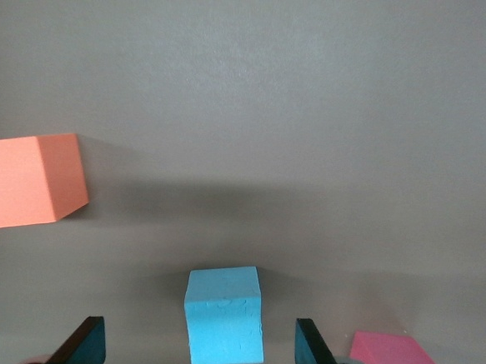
depth of the small orange foam cube (cm): 22
depth of the red block seen at (394, 357) (cm): 29
depth of the blue block seen at (223, 299) (cm): 25
horizontal and vertical gripper correction for the red block seen at (394, 357) (cm): 16 right / 9 down
lateral move to align with the blue block seen at (223, 299) (cm): 1 right
